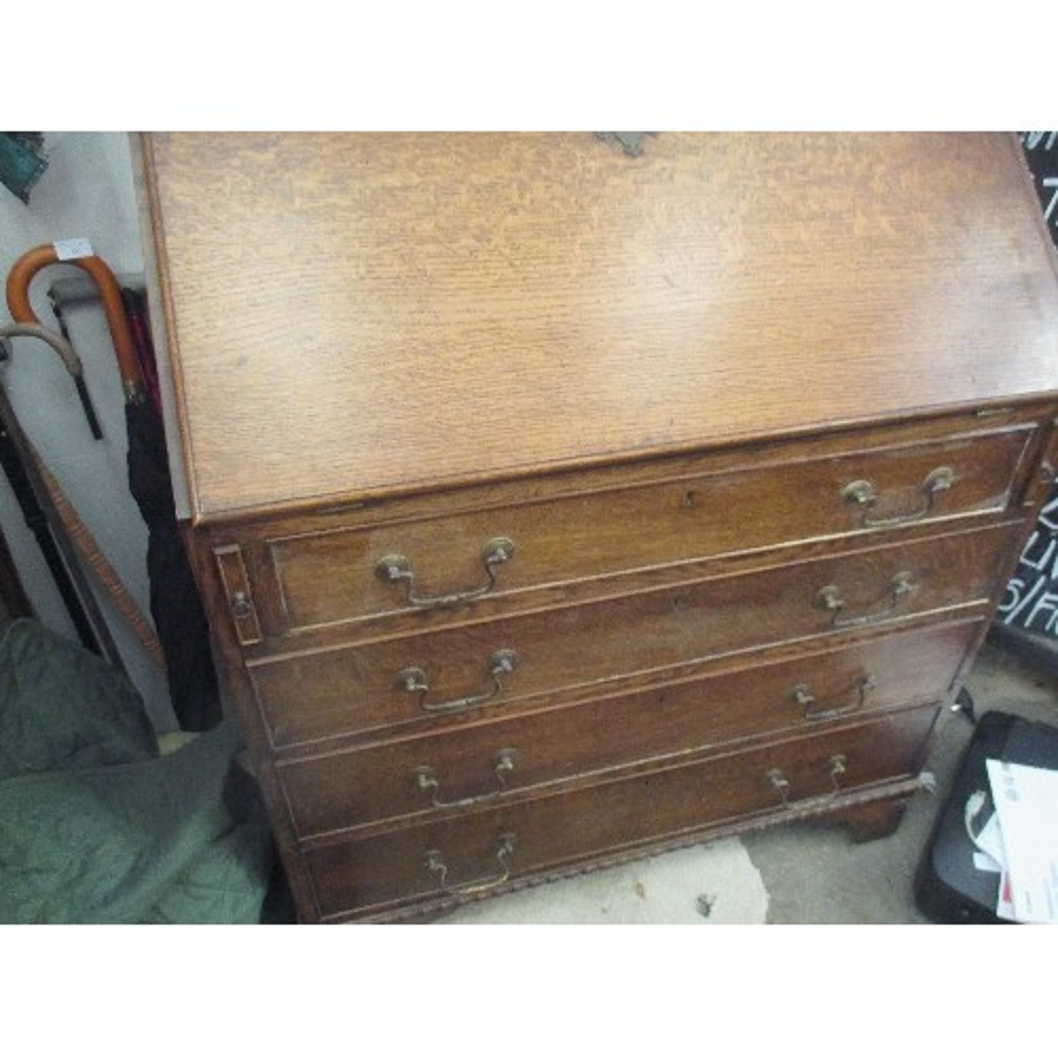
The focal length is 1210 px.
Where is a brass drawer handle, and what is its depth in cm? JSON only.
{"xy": [432, 602], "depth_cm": 125.0}
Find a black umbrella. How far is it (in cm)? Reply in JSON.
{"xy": [147, 494], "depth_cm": 160.6}
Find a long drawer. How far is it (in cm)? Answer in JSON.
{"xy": [627, 523], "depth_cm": 127.1}
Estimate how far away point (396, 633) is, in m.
1.273
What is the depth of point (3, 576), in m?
1.733
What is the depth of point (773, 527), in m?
1.330
